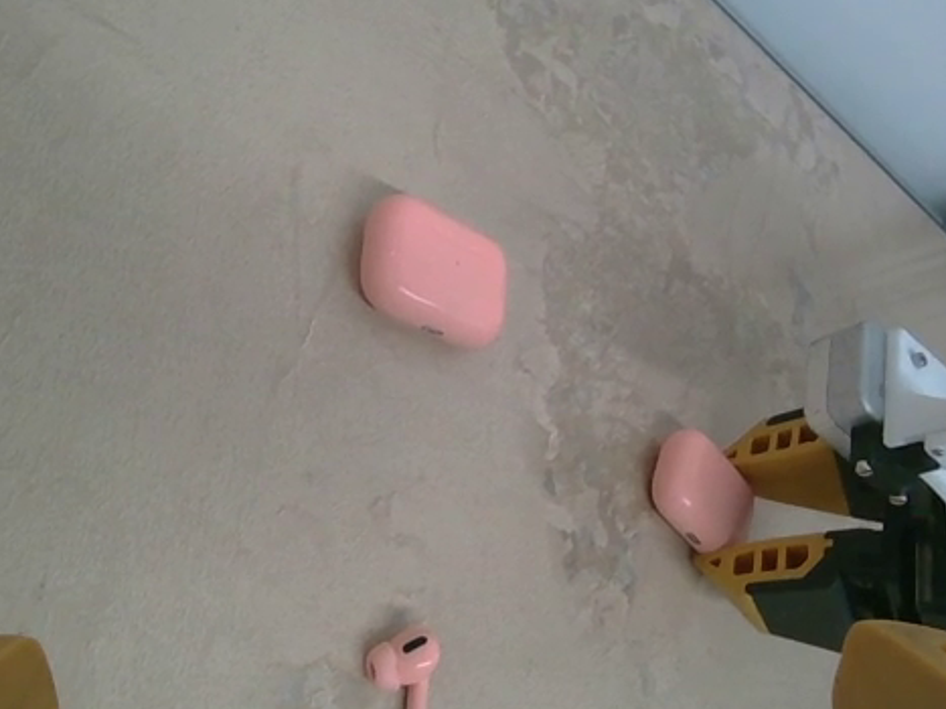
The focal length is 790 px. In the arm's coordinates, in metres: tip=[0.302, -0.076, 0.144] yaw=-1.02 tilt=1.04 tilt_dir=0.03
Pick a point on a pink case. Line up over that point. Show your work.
Pink case: pixel (430, 270)
Spot straight below the gripper: (78, 676)
Gap right in the image ≈ 0.086 m
Gap up in the image ≈ 0.132 m
Image right, in the arm's axes = (cos(yaw), sin(yaw)) = (cos(-1.02), sin(-1.02)) = (0.523, -0.852)
Image up, in the arm's axes = (-sin(yaw), cos(yaw)) = (0.852, 0.523)
Move = gap right × image right + gap up × image up = 0.086 × (0.523, -0.852) + 0.132 × (0.852, 0.523) = (0.157, -0.004) m
Target = tip + move = (0.302, -0.076) + (0.157, -0.004) = (0.459, -0.080) m
Length of the move = √(0.157² + (-0.004)²) = 0.157 m
Already lined up (within 0.02 m)? 0.157 ≥ 0.02, so no
